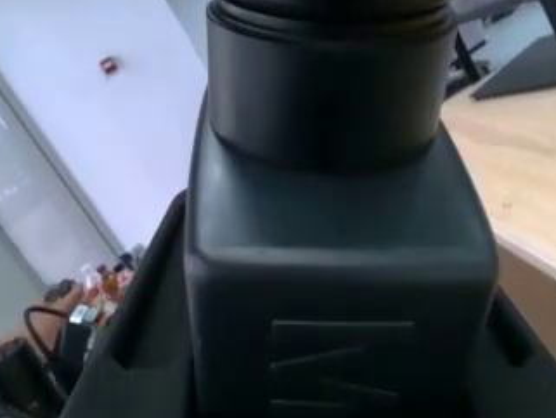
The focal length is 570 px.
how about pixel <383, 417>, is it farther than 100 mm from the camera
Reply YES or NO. NO.
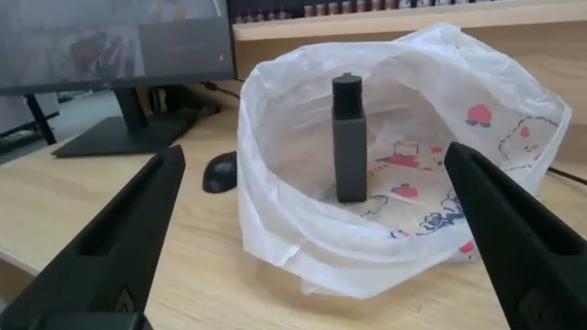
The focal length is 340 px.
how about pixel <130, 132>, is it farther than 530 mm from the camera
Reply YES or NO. YES.
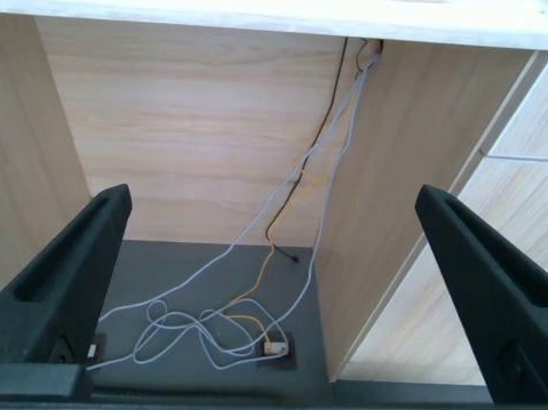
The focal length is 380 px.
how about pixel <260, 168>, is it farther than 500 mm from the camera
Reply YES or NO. YES.
